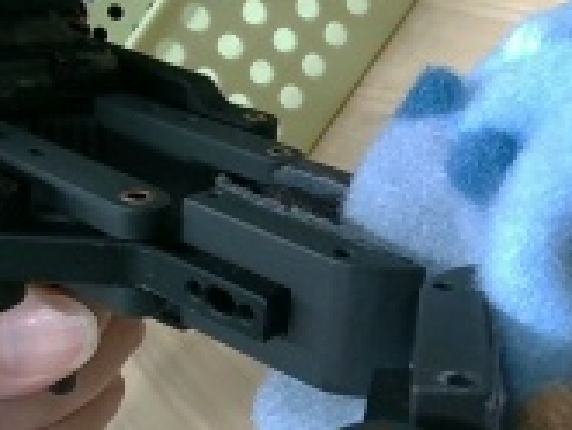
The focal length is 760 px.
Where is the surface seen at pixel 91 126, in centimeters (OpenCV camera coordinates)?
(-4.0, -1.9, 17.8)

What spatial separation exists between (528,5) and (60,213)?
0.190 metres

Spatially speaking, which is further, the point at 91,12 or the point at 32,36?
the point at 91,12

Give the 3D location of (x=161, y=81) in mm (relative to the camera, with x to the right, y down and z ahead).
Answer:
(-28, -31, 191)

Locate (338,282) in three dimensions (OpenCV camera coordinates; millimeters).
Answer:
(8, 10, 109)

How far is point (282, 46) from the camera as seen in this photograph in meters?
0.294

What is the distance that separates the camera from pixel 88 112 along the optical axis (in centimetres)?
18.1

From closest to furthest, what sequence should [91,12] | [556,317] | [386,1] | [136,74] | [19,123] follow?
1. [556,317]
2. [19,123]
3. [136,74]
4. [386,1]
5. [91,12]

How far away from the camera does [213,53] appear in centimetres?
28.2

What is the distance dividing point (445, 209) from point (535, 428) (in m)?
0.039

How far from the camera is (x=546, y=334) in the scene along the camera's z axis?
0.081 m

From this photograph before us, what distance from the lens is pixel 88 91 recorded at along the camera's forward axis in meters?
0.181

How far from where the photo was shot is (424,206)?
0.365 ft

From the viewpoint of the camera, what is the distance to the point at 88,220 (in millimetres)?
130

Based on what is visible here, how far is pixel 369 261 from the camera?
0.107m

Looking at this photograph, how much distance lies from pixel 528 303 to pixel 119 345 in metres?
0.135

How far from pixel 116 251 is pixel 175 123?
1.96 inches

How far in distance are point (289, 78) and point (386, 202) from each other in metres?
0.190

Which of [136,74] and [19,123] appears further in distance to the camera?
[136,74]

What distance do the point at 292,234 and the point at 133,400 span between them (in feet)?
0.748

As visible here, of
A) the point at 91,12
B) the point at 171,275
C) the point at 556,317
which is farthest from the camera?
the point at 91,12

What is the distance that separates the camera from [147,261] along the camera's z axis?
0.128 meters

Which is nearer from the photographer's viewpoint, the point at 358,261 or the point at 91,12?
the point at 358,261
